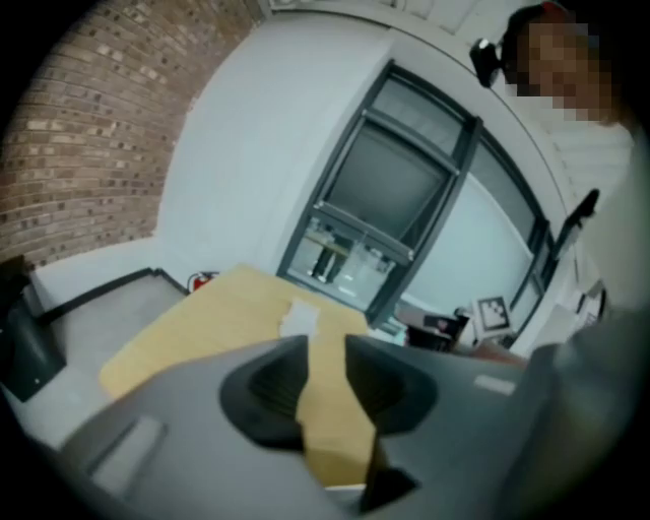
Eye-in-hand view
Checking the spot at <226, 138> against the spot at <398, 204>, the one with less depth is the spot at <226, 138>.
Looking at the spot at <254, 193> and the spot at <407, 176>, the one further back is the spot at <407, 176>.
Measured from the camera, the farther of the spot at <457, 178> and the spot at <449, 242> is the spot at <449, 242>.
Along the camera's viewing axis, the spot at <388, 184> is 112.2 cm out.
